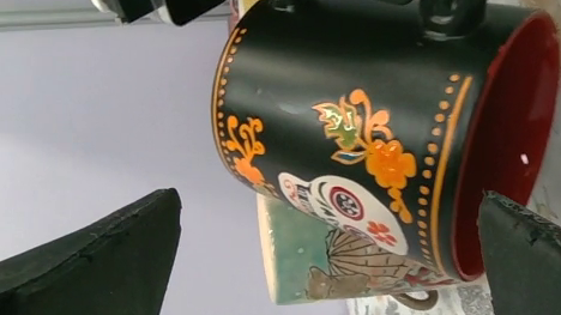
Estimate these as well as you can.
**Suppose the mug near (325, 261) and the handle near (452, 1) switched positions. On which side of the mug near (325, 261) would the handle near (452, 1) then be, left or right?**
Left.

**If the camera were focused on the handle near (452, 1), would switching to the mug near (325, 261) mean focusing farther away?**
Yes.

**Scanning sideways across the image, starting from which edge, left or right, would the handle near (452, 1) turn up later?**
Left.

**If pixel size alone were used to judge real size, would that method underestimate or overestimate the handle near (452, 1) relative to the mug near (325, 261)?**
Overestimate.

